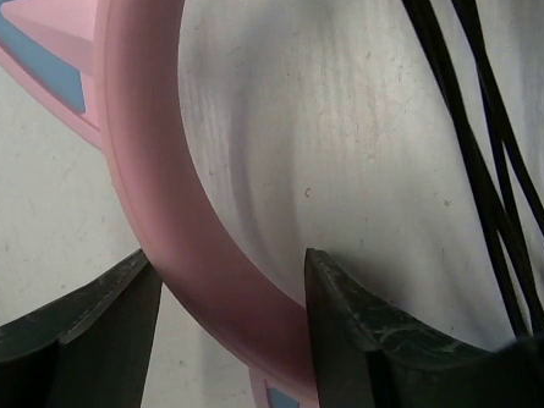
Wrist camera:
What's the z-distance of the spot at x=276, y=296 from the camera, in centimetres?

14.5 cm

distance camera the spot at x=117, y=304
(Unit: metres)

0.103 m

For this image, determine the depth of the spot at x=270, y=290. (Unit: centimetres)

14.5 cm

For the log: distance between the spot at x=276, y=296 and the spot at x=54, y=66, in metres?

0.091 m

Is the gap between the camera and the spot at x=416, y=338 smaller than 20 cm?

yes

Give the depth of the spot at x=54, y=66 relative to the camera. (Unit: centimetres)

12.8 cm

